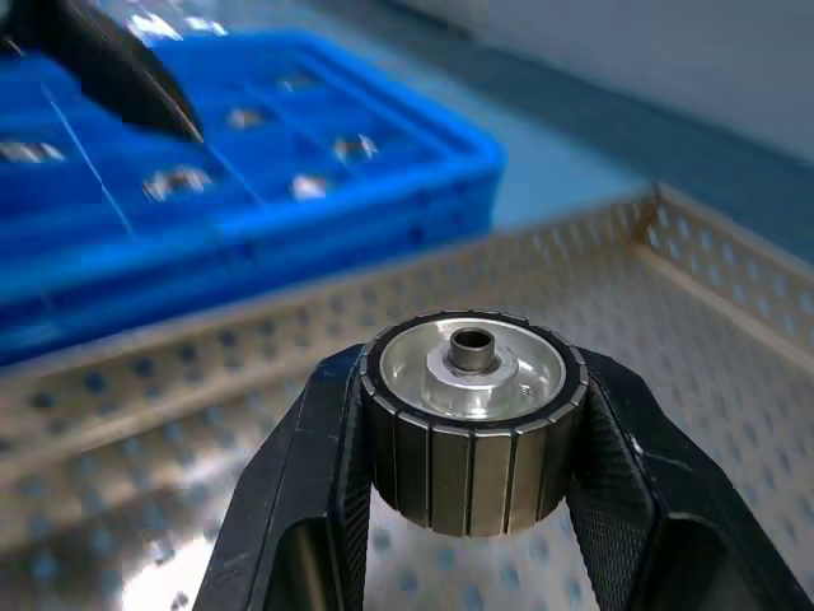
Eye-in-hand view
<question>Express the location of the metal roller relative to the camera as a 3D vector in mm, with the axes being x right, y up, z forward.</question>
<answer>11, -13, 72</answer>
